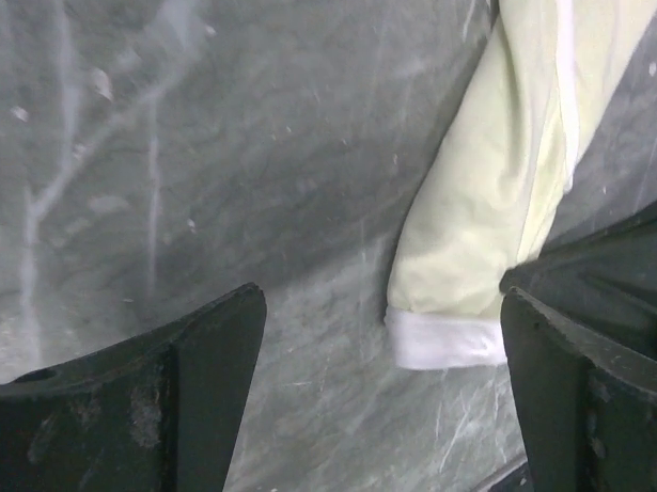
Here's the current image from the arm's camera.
How far apart are the jaw tips and the cloth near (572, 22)? (in inches) Answer in a sentence.
The gap is 5.4 inches.
